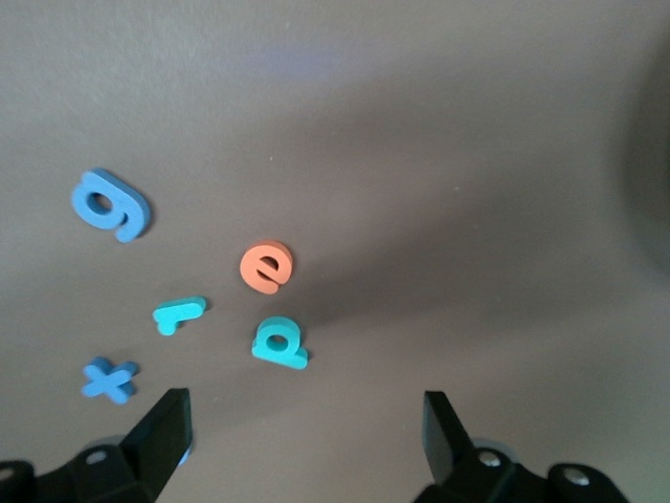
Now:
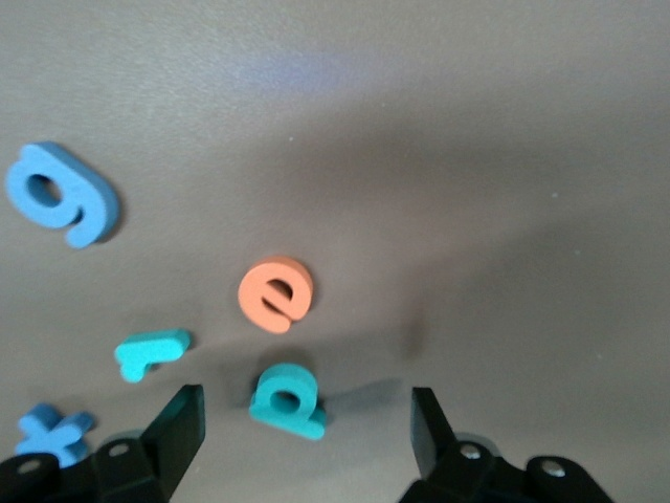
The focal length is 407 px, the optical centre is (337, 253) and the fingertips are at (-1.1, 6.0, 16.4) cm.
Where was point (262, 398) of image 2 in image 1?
[260, 341]
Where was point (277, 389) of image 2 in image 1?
[271, 334]
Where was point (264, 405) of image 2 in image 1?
[262, 345]
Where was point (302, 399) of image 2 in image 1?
[289, 341]
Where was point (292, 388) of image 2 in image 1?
[282, 333]
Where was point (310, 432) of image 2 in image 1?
[296, 364]
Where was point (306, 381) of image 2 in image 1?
[291, 328]
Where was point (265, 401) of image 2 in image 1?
[262, 343]
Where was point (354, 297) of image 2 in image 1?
[323, 264]
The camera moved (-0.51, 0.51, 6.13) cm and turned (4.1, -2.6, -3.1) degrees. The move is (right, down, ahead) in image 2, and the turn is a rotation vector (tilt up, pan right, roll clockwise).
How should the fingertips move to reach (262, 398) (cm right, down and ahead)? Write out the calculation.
In image 1: (260, 341)
Lens distortion: small
Without the rotation = (260, 341) rotated by (-4.1, 2.6, 3.1) degrees = (272, 367)
Parallax in y = 367 − 398 = -31 px
Pixels from centre = 367 − 253 = 114 px
Depth = (focal length × move down − pixels from centre × move ahead) ÷ parallax = (407 × 0.51 − 114 × 6.13) ÷ (-31) = (207.57 − 698.82) ÷ (-31) = -491.25 ÷ (-31) = 15.8 cm
Right of the camera = (x − centre x) × depth ÷ focal length = (262 − 337) × 15.8 ÷ 407 = -2.9 cm
Down from the camera = (y − centre y) × depth ÷ focal length = (398 − 253) × 15.8 ÷ 407 = 5.6 cm
From the fingertips = (right, down, depth) − fingertips = (-2.9, 5.6, 15.8) − (-1.1, 6.0, 16.4) = (-1.8, -0.4, -0.6) cm
Between the fingers? yes
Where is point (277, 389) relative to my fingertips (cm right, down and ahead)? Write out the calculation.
In image 1: (271, 334)
Lens distortion: small
Without the rotation = (271, 334) rotated by (-4.1, 2.6, 3.1) degrees = (284, 361)
Parallax in y = 361 − 389 = -28 px
Pixels from centre = 361 − 253 = 108 px
Depth = (focal length × move down − pixels from centre × move ahead) ÷ parallax = (407 × 0.51 − 108 × 6.13) ÷ (-28) = (207.57 − 662.04) ÷ (-28) = -454.47 ÷ (-28) = 16.2 cm
Right of the camera = (x − centre x) × depth ÷ focal length = (277 − 337) × 16.2 ÷ 407 = -2.4 cm
Down from the camera = (y − centre y) × depth ÷ focal length = (389 − 253) × 16.2 ÷ 407 = 5.4 cm
From the fingertips = (right, down, depth) − fingertips = (-2.4, 5.4, 16.2) − (-1.1, 6.0, 16.4) = (-1.3, -0.6, -0.2) cm
Between the fingers? yes
